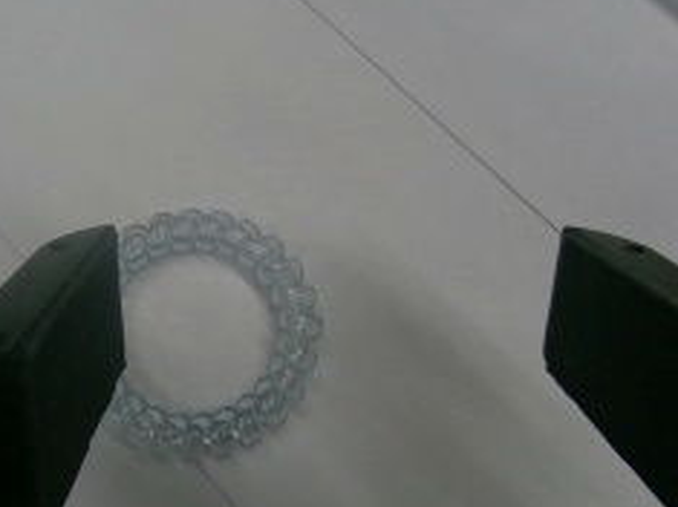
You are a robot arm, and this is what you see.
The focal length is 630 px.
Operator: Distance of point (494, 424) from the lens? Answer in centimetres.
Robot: Approximately 13.7cm.
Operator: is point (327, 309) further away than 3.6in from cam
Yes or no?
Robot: Yes.
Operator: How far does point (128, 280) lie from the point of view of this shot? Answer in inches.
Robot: Maybe 5.4in.
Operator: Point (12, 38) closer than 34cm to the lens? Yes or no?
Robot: Yes.
